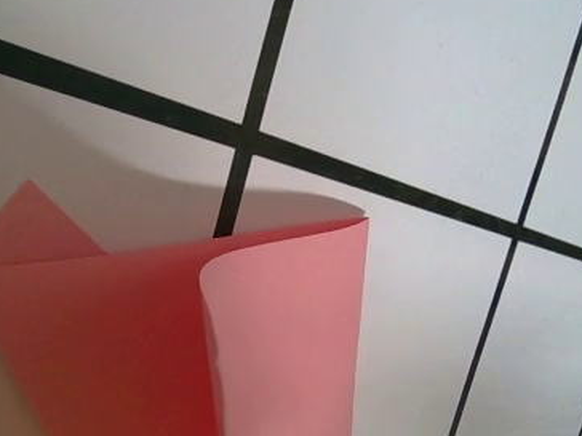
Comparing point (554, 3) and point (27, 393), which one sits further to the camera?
point (554, 3)

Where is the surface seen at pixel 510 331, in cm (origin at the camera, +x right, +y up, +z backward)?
(6.3, -3.3, -18.8)

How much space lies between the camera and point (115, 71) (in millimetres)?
88

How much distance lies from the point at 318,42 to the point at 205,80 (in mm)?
25

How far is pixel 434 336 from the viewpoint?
16.0 cm

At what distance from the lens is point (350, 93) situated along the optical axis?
12.2cm

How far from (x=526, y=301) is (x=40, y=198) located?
151 millimetres

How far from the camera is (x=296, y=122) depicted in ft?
0.37

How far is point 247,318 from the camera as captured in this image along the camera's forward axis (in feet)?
0.36

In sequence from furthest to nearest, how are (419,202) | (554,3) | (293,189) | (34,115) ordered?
1. (554,3)
2. (419,202)
3. (293,189)
4. (34,115)

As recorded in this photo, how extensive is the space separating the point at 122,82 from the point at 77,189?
0.053ft

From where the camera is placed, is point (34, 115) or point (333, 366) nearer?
point (34, 115)

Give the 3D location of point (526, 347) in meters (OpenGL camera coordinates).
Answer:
(0.071, -0.040, -0.199)

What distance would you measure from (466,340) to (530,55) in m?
0.07

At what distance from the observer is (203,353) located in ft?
0.35

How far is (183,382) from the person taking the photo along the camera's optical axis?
0.10 m

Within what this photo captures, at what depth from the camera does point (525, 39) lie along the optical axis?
0.16 meters

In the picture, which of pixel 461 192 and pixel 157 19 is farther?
pixel 461 192

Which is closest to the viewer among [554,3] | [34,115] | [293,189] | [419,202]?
[34,115]

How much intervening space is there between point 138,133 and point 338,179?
0.147 ft

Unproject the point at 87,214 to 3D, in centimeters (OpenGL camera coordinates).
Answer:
(-2.9, 0.1, -8.9)

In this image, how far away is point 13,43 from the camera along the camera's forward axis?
0.255 ft

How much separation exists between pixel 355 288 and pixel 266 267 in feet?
0.09
